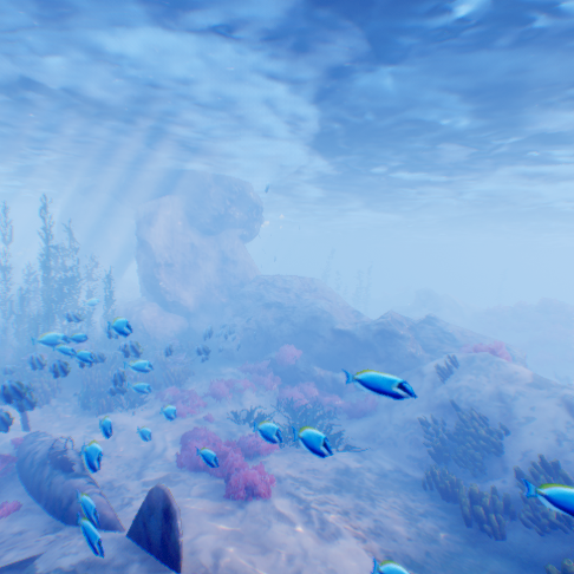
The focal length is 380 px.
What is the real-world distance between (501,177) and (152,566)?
93.4 feet

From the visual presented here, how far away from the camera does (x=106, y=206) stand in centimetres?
3395

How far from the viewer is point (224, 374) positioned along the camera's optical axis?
18535mm

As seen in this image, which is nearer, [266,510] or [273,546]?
[273,546]

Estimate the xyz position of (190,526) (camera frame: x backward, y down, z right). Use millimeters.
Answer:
(-6254, 4141, -1677)

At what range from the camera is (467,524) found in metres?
8.30

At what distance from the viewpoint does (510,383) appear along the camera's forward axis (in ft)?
42.4

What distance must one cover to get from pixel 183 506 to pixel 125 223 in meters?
35.9

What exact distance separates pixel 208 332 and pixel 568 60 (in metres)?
14.5

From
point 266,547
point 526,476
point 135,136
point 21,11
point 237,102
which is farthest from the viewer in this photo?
point 135,136

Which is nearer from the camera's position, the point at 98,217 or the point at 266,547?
the point at 266,547

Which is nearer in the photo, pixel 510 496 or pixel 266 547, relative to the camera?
pixel 266 547

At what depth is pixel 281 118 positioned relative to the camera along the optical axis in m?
17.3

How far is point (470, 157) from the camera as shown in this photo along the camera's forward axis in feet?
71.8

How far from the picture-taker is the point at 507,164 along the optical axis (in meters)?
23.0

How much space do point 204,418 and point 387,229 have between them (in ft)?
169

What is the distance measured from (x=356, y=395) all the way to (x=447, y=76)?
1290 cm

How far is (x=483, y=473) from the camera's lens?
415 inches

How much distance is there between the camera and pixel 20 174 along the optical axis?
31.4 m

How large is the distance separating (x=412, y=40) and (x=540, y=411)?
11.1m

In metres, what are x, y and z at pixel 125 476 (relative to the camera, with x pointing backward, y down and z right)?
(-9.89, 5.21, -4.44)

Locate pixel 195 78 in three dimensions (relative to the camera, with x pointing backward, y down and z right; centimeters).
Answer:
(-1379, -747, -335)

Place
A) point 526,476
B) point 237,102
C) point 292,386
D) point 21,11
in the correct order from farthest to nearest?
point 292,386 > point 237,102 > point 21,11 > point 526,476
